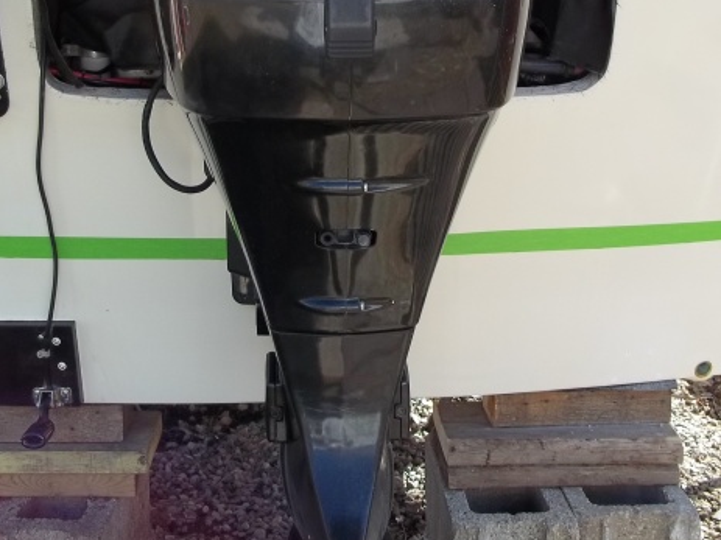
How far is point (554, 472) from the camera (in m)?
2.057
